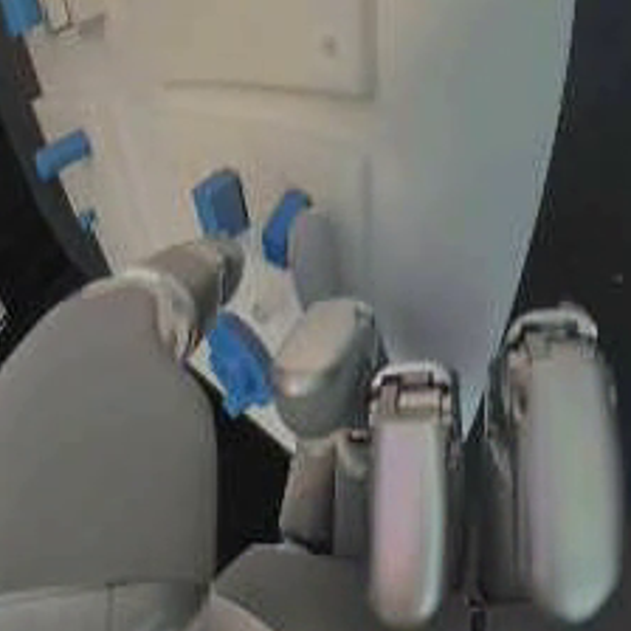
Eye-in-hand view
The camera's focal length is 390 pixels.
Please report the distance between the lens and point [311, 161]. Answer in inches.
Around 4.9 inches
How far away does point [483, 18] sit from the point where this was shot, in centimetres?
Around 7.5 centimetres
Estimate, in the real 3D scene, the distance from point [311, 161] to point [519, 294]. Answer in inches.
Around 2.9 inches
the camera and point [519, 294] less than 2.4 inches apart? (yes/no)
No
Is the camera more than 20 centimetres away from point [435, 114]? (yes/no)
No
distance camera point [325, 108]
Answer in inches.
Around 4.5 inches
